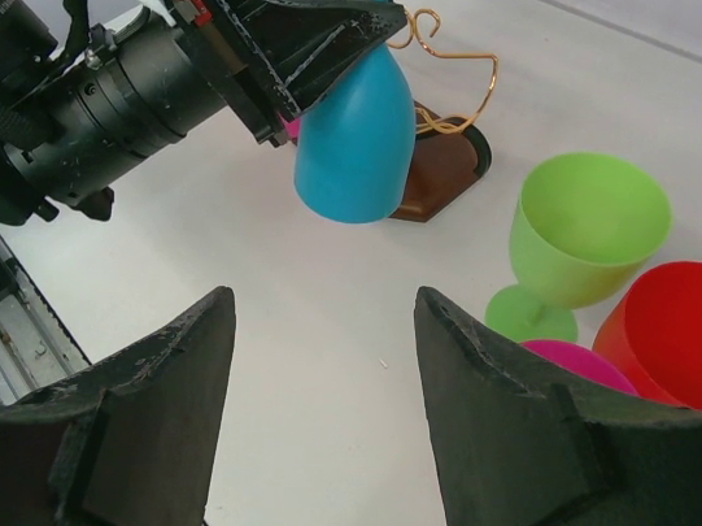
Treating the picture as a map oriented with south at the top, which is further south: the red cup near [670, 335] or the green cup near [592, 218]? the green cup
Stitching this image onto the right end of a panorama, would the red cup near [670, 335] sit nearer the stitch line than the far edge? no
